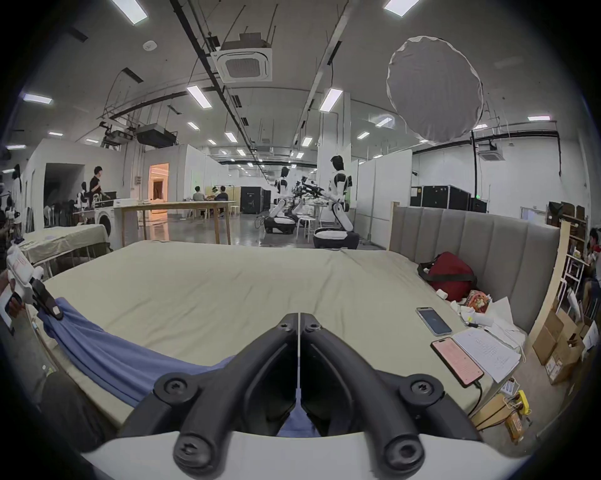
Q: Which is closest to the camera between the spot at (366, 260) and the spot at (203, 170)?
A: The spot at (366, 260).
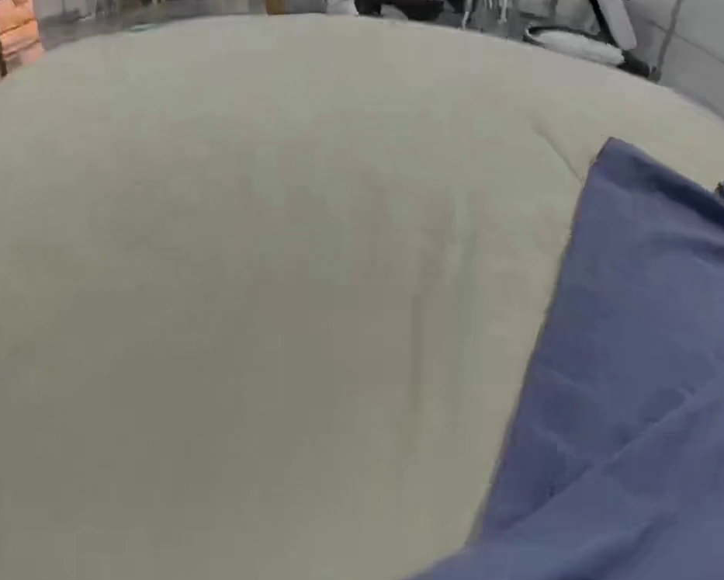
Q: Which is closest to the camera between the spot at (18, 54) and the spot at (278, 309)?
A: The spot at (278, 309).
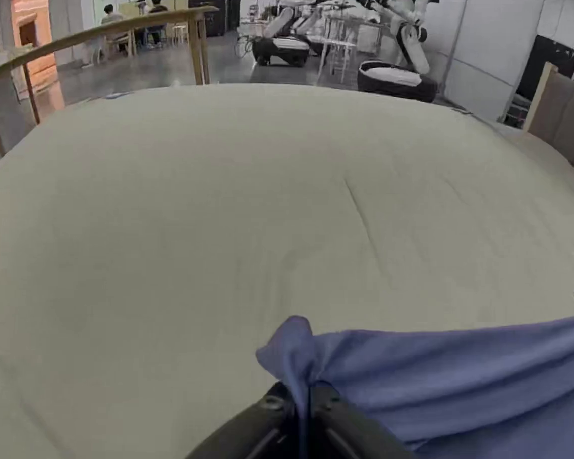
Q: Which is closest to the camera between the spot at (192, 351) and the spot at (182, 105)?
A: The spot at (192, 351).
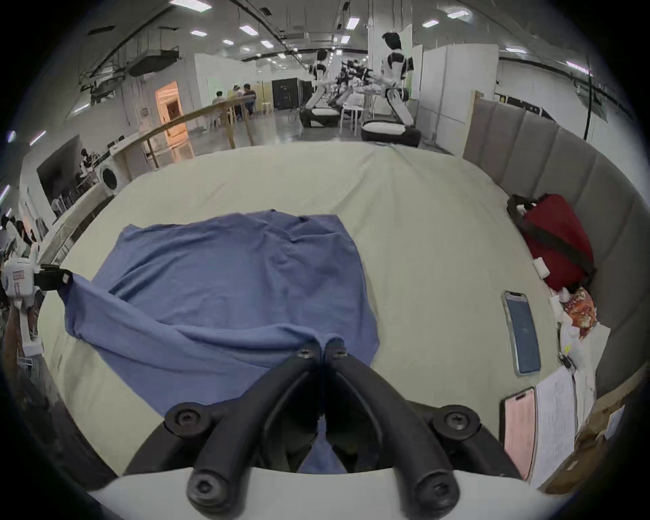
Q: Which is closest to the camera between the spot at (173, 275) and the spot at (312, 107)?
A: The spot at (173, 275).
